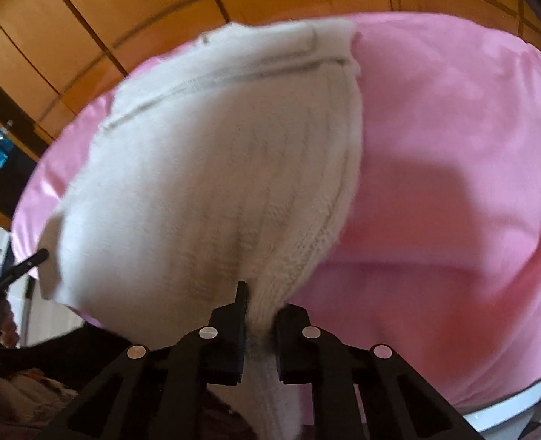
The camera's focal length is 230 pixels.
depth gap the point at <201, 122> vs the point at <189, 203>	1.6 inches
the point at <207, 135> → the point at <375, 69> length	8.5 inches
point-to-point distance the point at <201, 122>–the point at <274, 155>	4.0 inches
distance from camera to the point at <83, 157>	14.6 inches
